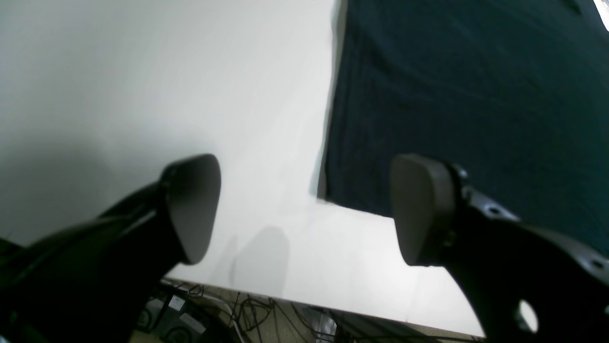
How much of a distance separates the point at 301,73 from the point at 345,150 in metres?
0.08

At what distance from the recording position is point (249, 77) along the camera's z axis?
0.21 metres

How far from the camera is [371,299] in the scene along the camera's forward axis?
193mm

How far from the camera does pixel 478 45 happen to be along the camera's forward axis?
0.29m

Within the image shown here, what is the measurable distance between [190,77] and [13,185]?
0.410 feet

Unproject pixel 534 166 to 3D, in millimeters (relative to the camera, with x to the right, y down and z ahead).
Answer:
(238, -8, 271)

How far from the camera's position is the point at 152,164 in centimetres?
17.6

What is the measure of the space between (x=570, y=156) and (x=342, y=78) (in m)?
0.28

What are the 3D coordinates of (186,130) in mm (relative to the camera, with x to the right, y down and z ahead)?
(-89, -32, 187)

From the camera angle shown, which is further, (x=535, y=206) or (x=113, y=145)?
(x=535, y=206)

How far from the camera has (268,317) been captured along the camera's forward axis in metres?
0.81

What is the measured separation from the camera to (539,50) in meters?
0.31

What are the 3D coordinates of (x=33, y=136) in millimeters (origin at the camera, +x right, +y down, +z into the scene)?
(-171, -23, 157)

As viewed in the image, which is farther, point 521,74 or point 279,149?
point 521,74

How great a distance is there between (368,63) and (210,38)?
5.54 inches

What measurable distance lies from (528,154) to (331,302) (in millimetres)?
260

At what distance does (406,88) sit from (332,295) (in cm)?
19.9

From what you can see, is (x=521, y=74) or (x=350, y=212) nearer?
(x=350, y=212)

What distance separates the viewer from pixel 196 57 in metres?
0.20

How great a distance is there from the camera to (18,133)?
0.15 meters

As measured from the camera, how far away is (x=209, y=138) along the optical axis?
189 millimetres
